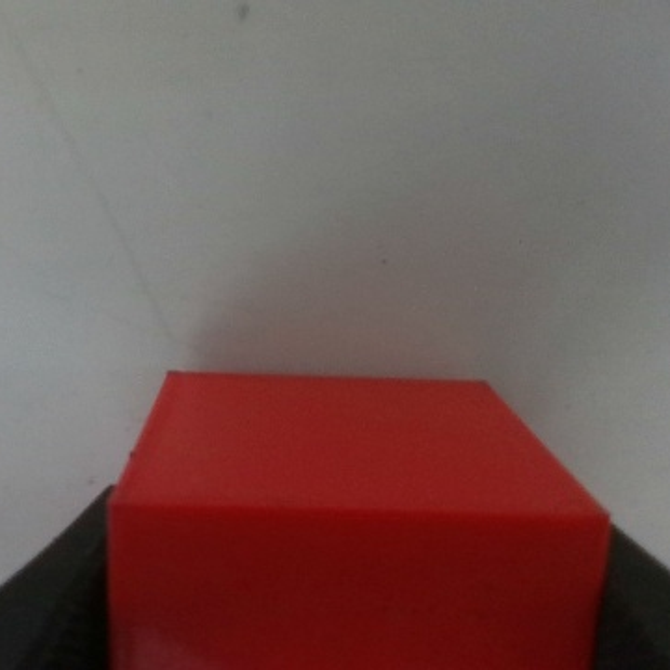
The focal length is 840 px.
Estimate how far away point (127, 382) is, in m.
0.13
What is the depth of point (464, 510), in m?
0.09
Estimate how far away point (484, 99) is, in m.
0.13
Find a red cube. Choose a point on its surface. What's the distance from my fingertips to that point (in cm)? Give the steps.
Where the fingertips would meet: pixel (320, 566), depth ≈ 11.9 cm
Red cube: pixel (358, 529), depth ≈ 8.8 cm
Ahead = object depth - fingertip depth = 8.8 - 11.9 = -3.1 cm
Right of the fingertips ≈ 0.2 cm
Down from the fingertips ≈ -1.2 cm
Straight-line distance = √(ahead² + right² + down²) = √((-3.1)² + 0.2² + (-1.2)²) = 3.3 cm
